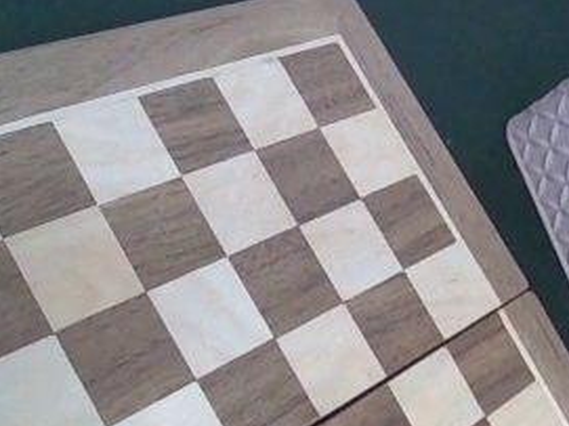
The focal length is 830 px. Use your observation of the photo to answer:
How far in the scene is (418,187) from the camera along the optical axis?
311 mm

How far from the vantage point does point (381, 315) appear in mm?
277

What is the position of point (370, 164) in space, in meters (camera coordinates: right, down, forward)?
(0.031, -0.017, 0.304)

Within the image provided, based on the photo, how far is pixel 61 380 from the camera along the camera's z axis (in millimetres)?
216

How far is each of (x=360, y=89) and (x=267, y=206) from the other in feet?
0.234

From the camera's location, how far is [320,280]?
271 millimetres

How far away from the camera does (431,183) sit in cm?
31.5

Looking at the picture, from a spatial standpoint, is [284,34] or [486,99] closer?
[284,34]

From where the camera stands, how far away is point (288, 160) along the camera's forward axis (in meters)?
0.287

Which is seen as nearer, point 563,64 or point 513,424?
point 513,424

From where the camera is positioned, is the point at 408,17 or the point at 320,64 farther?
the point at 408,17

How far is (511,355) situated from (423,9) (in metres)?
0.178

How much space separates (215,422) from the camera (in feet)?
0.760

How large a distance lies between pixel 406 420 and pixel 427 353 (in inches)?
1.07

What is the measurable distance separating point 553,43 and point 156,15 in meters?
0.223

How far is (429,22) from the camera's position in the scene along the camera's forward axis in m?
0.396

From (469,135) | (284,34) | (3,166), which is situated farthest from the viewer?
(469,135)

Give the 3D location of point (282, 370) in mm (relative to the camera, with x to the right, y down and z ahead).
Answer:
(-1, 48, 249)

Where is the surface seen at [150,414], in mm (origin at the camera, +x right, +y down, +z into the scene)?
(-37, 56, 224)

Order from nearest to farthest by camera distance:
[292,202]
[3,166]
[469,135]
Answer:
[3,166] < [292,202] < [469,135]

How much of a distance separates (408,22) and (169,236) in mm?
189

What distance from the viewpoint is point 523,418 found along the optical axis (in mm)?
288

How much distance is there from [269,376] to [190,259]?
0.043 m
